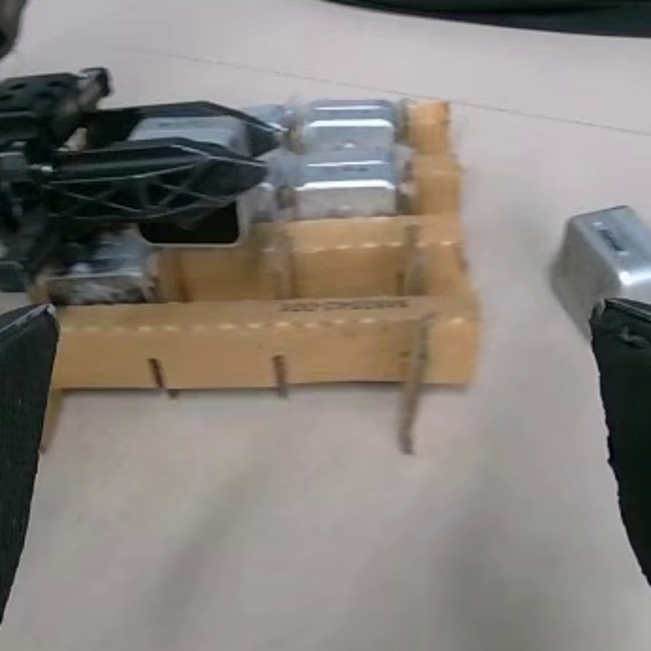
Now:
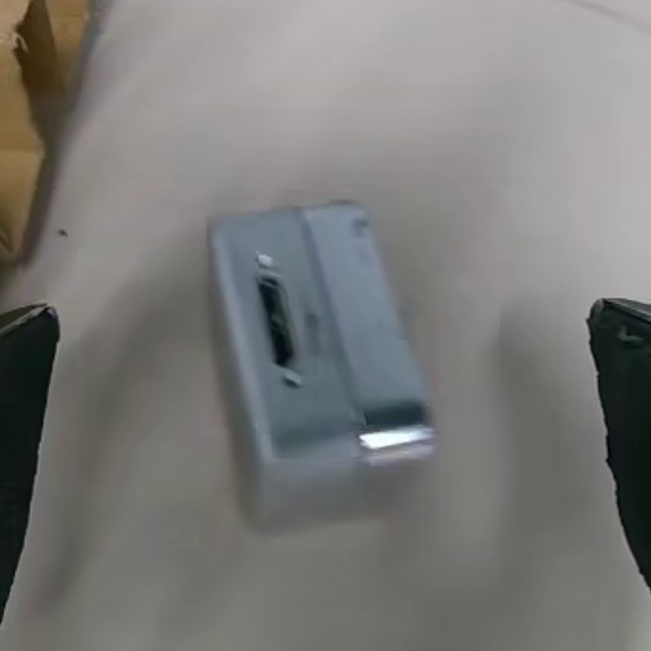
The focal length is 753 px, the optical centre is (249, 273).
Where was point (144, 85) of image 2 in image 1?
[492, 193]
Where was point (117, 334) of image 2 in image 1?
[526, 279]
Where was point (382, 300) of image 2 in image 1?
[649, 232]
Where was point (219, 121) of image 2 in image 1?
[534, 202]
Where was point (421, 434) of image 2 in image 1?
out of view
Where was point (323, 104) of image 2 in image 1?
[581, 191]
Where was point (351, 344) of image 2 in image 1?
[643, 244]
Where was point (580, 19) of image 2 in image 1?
out of view
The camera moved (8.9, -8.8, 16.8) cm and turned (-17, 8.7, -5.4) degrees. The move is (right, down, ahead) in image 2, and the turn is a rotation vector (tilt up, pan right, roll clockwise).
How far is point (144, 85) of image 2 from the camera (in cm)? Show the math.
Match in image 1: (492, 193)
Lens distortion: small
With the camera's turn undone = (492, 193) rotated by (17, -8.7, 5.4) degrees = (401, -20)
Parallax in x = 401 − 144 = 257 px
Pixels from centre = 401 − 249 = 152 px
Depth = (focal length × move right − pixels from centre × move ahead) / parallax = (753 × 8.9 − 152 × 16.8) / 257 = (6701.7 − 2553.6) / 257 = 4148.1 / 257 = 16.1 cm
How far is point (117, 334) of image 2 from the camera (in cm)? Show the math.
Match in image 1: (526, 279)
Lens distortion: small
With the camera's turn undone = (526, 279) rotated by (17, -8.7, 5.4) degrees = (418, 75)
Parallax in x = 418 − 117 = 301 px
Pixels from centre = 418 − 249 = 169 px
Depth = (focal length × move right − pixels from centre × move ahead) / parallax = (753 × 8.9 − 169 × 16.8) / 301 = (6701.7 − 2839.2) / 301 = 3862.5 / 301 = 12.8 cm
